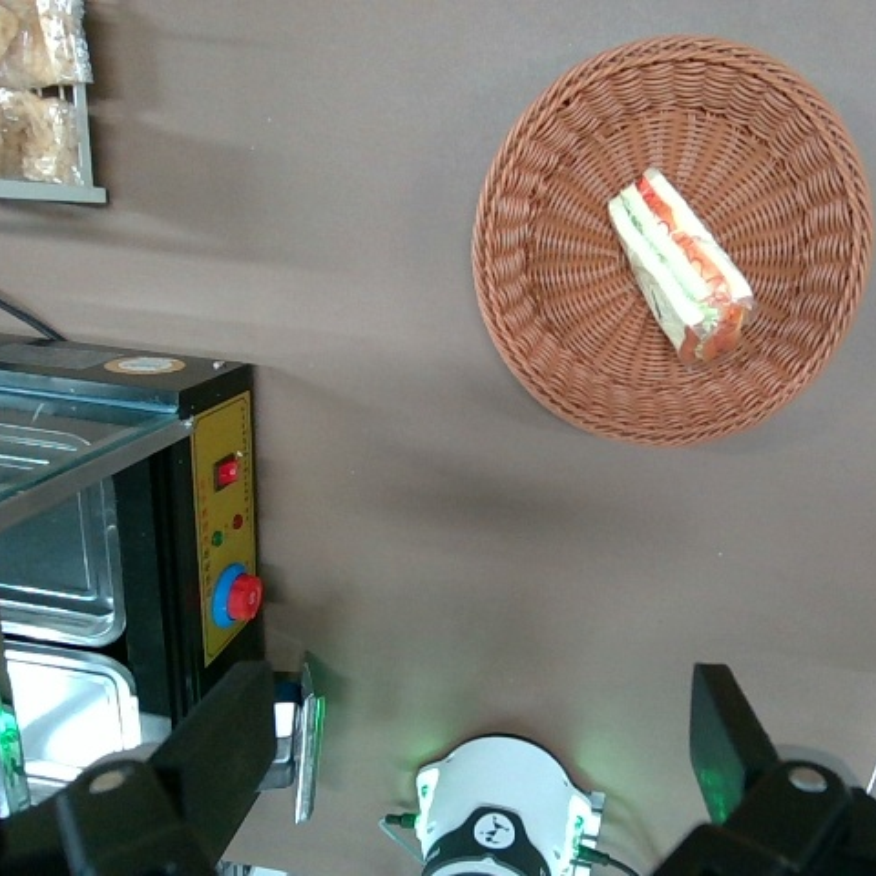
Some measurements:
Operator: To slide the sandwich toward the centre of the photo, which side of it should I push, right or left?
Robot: right
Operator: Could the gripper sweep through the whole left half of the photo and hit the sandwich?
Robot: no
